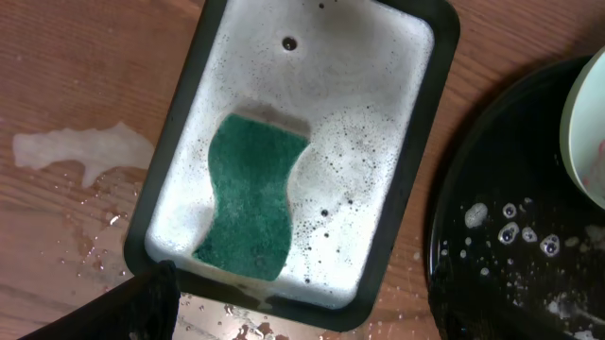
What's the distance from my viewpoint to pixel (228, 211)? Pixel (228, 211) sits about 24.3 cm away.
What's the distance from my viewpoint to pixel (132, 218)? Pixel (132, 218) sits about 21.7 cm away.
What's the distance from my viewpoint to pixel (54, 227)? Pixel (54, 227) sits about 23.7 cm away.
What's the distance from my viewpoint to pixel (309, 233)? Pixel (309, 233) sits about 25.2 cm away.
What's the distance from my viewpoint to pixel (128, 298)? Pixel (128, 298) sits about 6.9 cm away.
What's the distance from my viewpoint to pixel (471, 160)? Pixel (471, 160) sits about 27.8 cm away.
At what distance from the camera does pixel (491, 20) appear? Depth: 28.4 cm.
